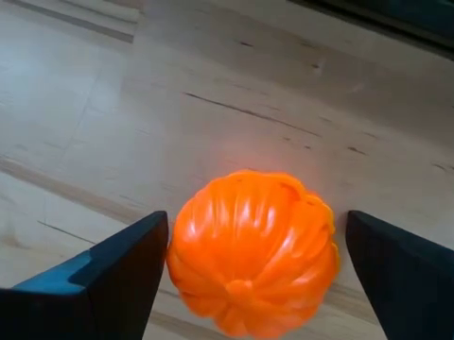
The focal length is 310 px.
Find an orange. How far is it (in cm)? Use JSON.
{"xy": [253, 255], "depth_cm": 8.6}
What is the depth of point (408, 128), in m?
0.099
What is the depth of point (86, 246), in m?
0.129
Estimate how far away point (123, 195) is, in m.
0.120
